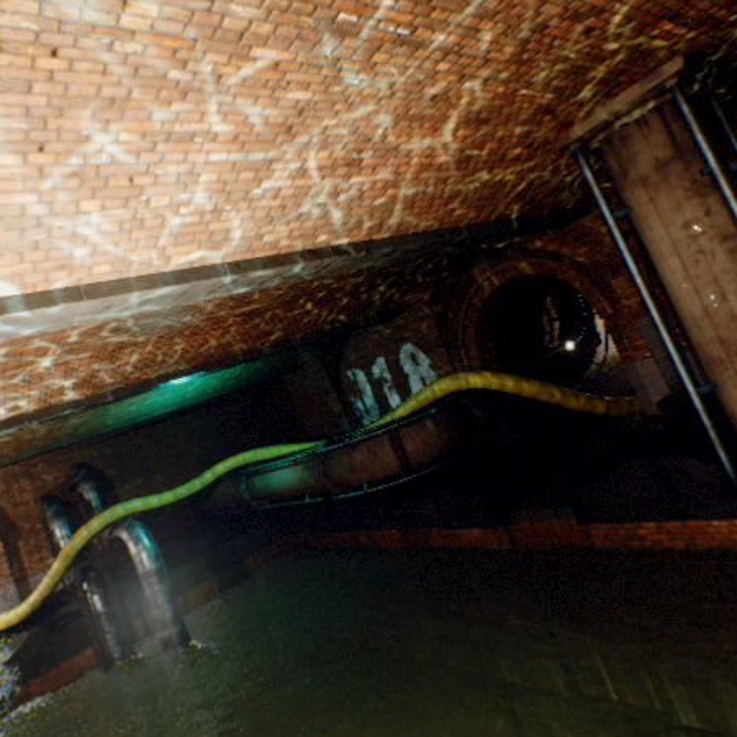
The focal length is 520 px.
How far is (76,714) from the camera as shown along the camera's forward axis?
43.2 ft

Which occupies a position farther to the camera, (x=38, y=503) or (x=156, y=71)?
(x=38, y=503)

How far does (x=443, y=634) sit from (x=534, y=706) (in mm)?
2570

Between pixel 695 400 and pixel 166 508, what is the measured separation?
16.4 meters

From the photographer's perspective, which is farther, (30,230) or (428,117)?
(428,117)

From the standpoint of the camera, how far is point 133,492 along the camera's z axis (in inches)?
681

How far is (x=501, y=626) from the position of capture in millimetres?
12092

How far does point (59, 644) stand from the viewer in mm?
13227

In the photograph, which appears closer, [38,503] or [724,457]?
[724,457]

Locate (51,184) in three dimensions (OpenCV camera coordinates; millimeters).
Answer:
(-1854, -1078, 2841)

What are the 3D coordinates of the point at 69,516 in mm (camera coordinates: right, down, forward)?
(-8960, 4372, 15148)

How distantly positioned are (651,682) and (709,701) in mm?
1015

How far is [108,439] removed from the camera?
1712cm

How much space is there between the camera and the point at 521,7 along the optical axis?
3266 millimetres

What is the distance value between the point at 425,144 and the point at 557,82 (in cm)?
127

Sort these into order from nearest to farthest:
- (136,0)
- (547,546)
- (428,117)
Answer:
(136,0) < (428,117) < (547,546)

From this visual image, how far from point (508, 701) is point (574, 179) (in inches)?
427

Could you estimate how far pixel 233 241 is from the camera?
441 cm

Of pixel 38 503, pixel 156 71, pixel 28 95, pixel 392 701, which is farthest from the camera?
pixel 38 503

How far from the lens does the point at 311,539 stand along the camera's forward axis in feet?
56.1

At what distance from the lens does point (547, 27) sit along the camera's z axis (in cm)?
364

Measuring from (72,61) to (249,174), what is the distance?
62.7 inches

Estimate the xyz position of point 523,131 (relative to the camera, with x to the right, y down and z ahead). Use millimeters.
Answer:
(1561, -2452, 5412)
